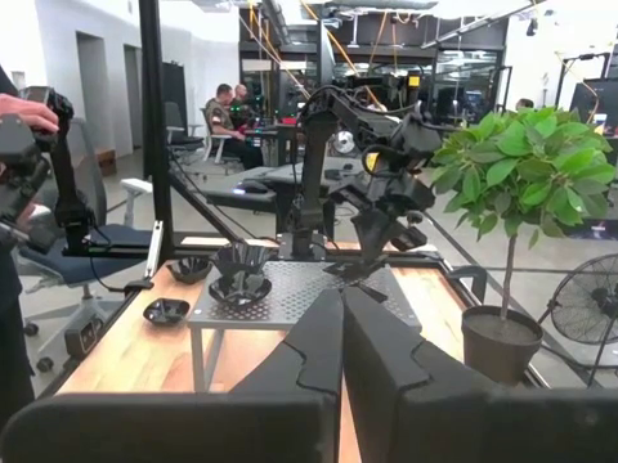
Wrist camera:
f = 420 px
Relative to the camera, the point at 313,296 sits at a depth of 0.629 m.
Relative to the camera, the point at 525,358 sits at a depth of 0.610 m.
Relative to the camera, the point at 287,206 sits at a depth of 1.452 m.
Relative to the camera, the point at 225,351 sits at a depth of 0.721 m.
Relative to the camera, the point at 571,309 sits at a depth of 2.083 m.
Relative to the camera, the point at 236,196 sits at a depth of 1.471 m.
